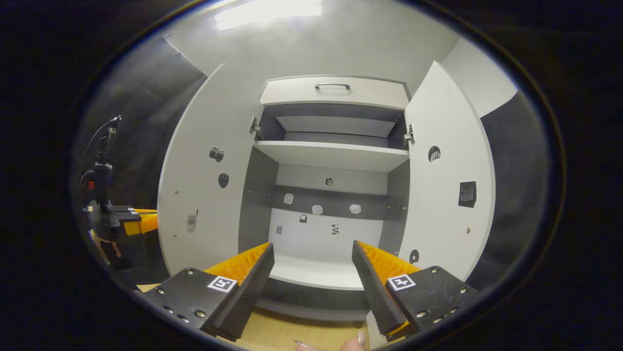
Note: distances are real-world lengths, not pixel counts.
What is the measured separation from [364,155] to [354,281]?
0.460m

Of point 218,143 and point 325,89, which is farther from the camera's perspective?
point 325,89

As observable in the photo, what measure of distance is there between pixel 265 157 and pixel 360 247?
49.9cm

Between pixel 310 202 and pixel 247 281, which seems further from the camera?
pixel 310 202

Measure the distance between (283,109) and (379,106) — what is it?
0.307m

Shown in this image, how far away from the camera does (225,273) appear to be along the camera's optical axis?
0.077 m

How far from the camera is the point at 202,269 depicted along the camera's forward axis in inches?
9.07

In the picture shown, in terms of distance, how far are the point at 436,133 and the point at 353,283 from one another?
0.512 m

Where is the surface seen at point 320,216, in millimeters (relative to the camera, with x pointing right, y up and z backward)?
(33, -170, -608)

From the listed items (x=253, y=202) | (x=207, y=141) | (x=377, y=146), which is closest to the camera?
(x=207, y=141)

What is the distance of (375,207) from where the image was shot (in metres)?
0.579

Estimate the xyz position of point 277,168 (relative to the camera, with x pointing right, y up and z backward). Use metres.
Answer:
(-0.154, 0.051, -0.654)

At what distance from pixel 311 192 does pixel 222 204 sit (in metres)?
0.375

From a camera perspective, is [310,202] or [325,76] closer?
[325,76]

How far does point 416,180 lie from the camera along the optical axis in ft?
0.976

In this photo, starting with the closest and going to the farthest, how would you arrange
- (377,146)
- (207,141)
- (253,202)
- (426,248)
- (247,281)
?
(247,281) < (426,248) < (207,141) < (253,202) < (377,146)

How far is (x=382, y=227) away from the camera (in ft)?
1.793

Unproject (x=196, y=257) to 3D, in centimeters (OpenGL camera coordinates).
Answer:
(-25.4, -19.1, -22.4)

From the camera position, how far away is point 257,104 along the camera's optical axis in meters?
0.402

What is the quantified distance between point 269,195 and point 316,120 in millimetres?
384

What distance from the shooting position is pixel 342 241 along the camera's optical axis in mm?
576

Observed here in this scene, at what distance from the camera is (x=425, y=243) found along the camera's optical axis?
21.1 cm

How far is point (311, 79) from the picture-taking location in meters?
0.421
